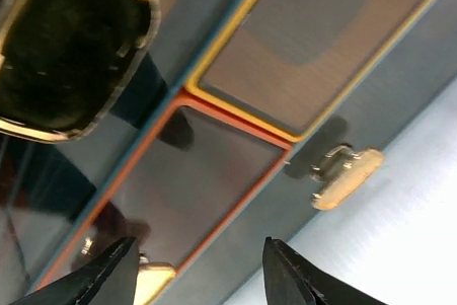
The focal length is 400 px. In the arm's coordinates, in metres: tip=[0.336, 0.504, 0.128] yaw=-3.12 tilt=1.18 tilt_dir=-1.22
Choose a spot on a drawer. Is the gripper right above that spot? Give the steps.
Drawer: at (172, 198)
Spot straight below the gripper: (321, 257)
Error right in the image ≈ -0.003 m
Error up in the image ≈ 0.017 m
Image right, in the arm's axes = (cos(yaw), sin(yaw)) = (cos(-3.12), sin(-3.12)) = (-1.000, -0.022)
Image up, in the arm's axes = (-sin(yaw), cos(yaw)) = (0.022, -1.000)
Move = error right · image right + error up · image up = -0.003 · (-1.000, -0.022) + 0.017 · (0.022, -1.000) = (0.003, -0.017) m
Target = tip + move = (0.336, 0.504) + (0.003, -0.017) = (0.339, 0.487) m
Distance to move = √(0.003² + (-0.017)²) = 0.017 m
Lined up (within 0.02 m)? 0.017 < 0.02, so yes
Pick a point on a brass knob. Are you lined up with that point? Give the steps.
Brass knob: at (343, 169)
Spot straight below the gripper: (321, 257)
Error right in the image ≈ 0.034 m
Error up in the image ≈ 0.037 m
Image right, in the arm's axes = (cos(yaw), sin(yaw)) = (cos(-3.12), sin(-3.12)) = (-1.000, -0.022)
Image up, in the arm's axes = (-sin(yaw), cos(yaw)) = (0.022, -1.000)
Move = error right · image right + error up · image up = 0.034 · (-1.000, -0.022) + 0.037 · (0.022, -1.000) = (-0.033, -0.038) m
Target = tip + move = (0.336, 0.504) + (-0.033, -0.038) = (0.303, 0.466) m
Distance to move = √((-0.033)² + (-0.038)²) = 0.050 m
Lined up (within 0.02 m)? 0.050 ≥ 0.02, so no
